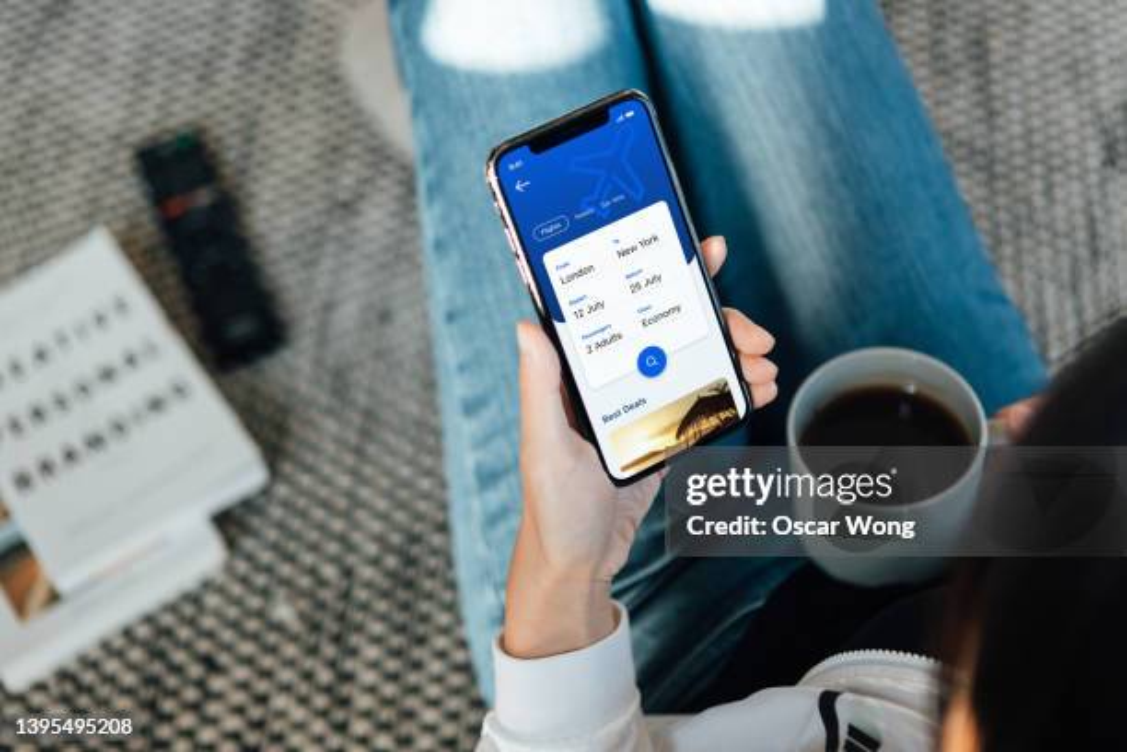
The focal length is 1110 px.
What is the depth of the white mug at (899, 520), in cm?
52.0
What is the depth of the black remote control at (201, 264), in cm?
97.7
